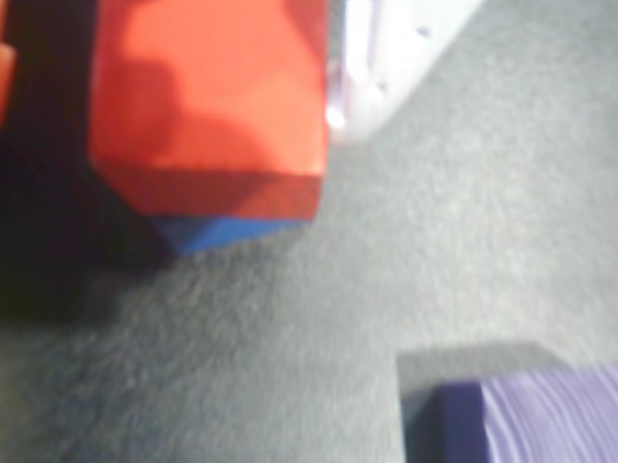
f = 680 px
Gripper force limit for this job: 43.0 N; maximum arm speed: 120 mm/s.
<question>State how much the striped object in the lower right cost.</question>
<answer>I can't tell its price from the photo.</answer>
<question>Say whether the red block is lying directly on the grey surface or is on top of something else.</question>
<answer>It appears to be on top of something blue.</answer>
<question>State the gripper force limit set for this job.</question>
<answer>The gripper force limit is 43.0 N.</answer>
<question>Find the distance between the spot seen at <466, 222> and the camera. Roughly is fine.</question>
<answer>123 mm.</answer>
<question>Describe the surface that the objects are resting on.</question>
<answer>It is a grey, speckled surface that looks a bit rough.</answer>
<question>Can you tell how far point <510, 262> is from the camera? Roughly is fine.</question>
<answer>122 mm.</answer>
<question>Tell me the distance from the viewpoint to point <433, 382>. Roughly is fine.</question>
<answer>117 mm.</answer>
